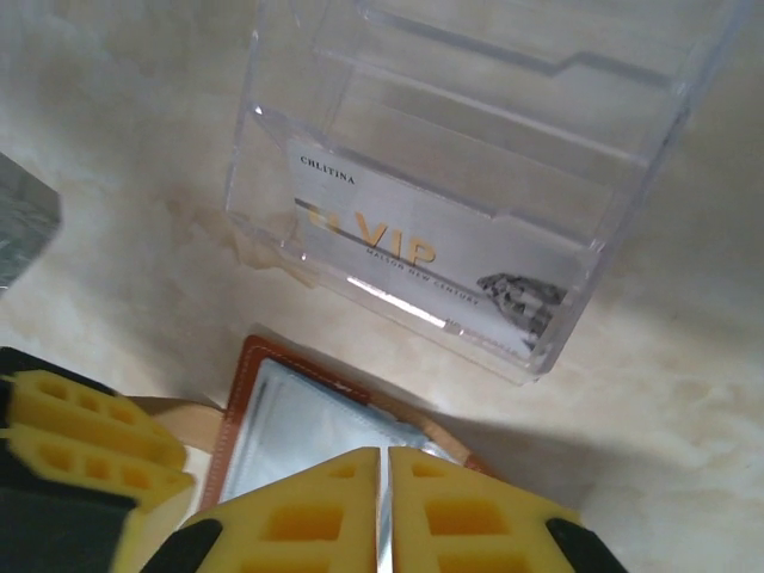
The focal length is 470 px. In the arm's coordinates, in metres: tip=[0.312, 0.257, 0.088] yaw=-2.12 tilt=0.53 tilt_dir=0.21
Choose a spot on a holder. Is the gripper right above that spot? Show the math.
Holder: at (239, 370)
Spot straight below the gripper: (465, 376)
Error right in the picture ~ -0.093 m
Error up in the picture ~ -0.005 m
Picture right, in the arm's axes = (cos(yaw), sin(yaw)) = (cos(-2.12), sin(-2.12)) = (-0.522, -0.853)
Picture up, in the arm's axes = (-sin(yaw), cos(yaw)) = (0.853, -0.522)
Move = error right * picture right + error up * picture up = -0.093 * (-0.522, -0.853) + (-0.005) * (0.853, -0.522) = (0.044, 0.082) m
Goal = tip + move = (0.312, 0.257) + (0.044, 0.082) = (0.356, 0.339) m
Length of the move = sqrt(0.044**2 + 0.082**2) = 0.093 m
Lined up (within 0.02 m)? 0.093 >= 0.02, so no
